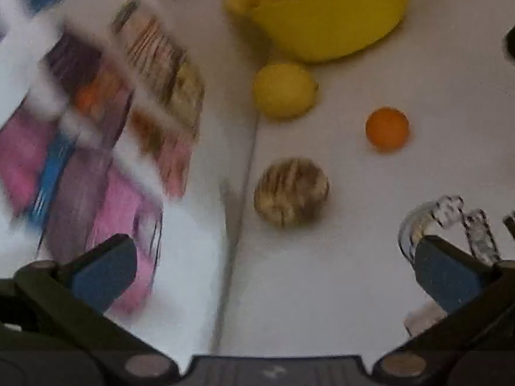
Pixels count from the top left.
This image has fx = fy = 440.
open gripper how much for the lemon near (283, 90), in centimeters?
~6.2 centimeters

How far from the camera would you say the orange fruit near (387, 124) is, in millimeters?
~321 millimeters

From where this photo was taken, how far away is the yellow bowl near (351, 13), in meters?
~0.409 meters

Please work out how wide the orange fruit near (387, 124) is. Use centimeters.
~3.4 centimeters

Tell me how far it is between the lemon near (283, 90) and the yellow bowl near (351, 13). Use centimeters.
~10.2 centimeters

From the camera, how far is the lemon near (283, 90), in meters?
~0.409 meters

